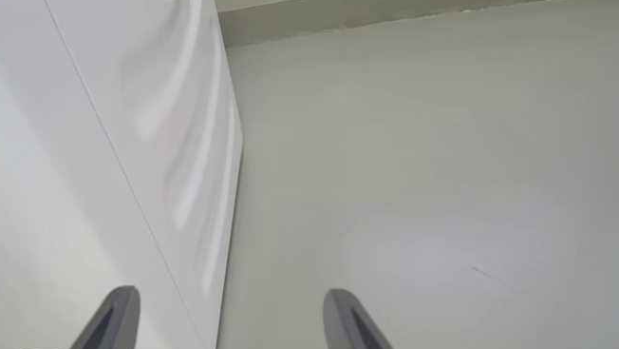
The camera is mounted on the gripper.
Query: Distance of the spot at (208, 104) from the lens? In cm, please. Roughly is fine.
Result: The depth is 40 cm.
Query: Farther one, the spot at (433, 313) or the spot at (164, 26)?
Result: Farther: the spot at (433, 313)
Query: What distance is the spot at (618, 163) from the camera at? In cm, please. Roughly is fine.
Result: 50 cm, roughly.
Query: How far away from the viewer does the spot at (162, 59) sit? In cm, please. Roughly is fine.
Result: I'd estimate 29 cm.
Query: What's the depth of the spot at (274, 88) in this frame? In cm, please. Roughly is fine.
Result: 64 cm from the camera.
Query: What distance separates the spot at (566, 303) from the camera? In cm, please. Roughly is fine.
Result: Roughly 40 cm from the viewpoint.
